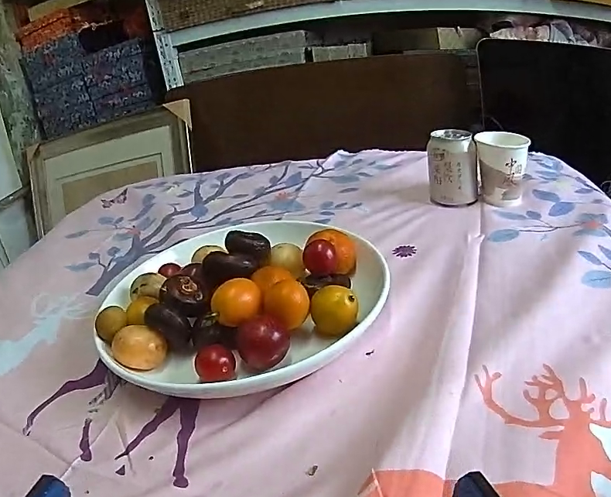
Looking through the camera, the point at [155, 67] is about 1474 millimeters away.
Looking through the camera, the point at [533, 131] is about 1169 millimeters away.
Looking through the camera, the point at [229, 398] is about 326 millimeters away.
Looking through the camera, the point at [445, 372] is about 306 millimeters away.
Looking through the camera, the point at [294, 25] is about 1362 millimeters away.
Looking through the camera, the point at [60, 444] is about 298 millimeters away.
